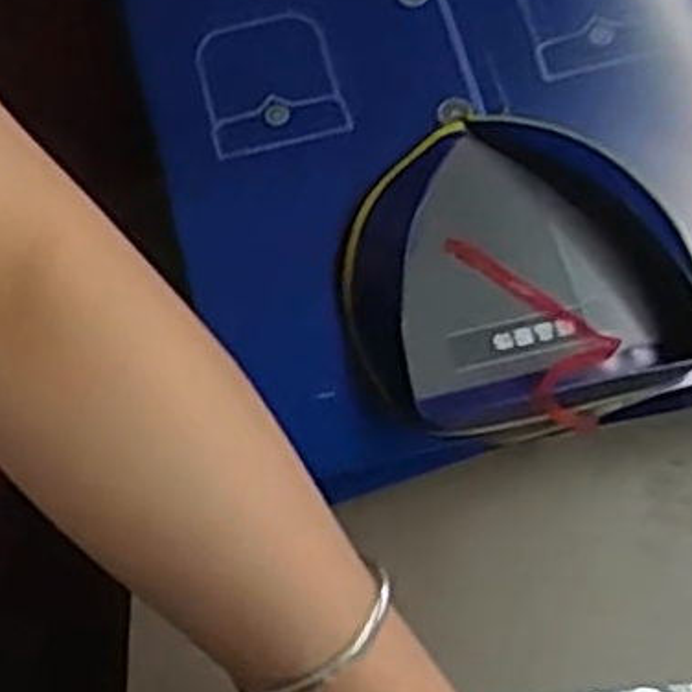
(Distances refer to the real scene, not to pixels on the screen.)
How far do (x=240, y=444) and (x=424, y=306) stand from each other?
0.187 m

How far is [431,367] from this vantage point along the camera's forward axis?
0.499 meters

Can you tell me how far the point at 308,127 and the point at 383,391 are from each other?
13.4 centimetres

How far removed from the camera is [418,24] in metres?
0.576

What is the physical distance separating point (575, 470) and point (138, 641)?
224 millimetres

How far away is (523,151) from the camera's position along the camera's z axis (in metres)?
0.544

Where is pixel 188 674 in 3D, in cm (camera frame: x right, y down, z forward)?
(-6.6, 13.8, 48.2)

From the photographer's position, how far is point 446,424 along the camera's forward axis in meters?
0.486

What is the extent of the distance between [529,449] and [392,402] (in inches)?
4.21

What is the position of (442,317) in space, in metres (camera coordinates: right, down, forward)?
(0.041, -0.012, 0.508)

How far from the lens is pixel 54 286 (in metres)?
0.296

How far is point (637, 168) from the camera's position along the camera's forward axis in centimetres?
53.0

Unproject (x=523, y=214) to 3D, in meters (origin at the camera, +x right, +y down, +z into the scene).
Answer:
(0.078, -0.059, 0.532)

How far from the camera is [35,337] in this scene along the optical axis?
299 millimetres

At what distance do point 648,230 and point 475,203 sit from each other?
75mm

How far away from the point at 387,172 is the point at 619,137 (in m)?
0.103

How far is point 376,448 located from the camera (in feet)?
1.594

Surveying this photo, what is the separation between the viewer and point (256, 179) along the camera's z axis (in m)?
0.541
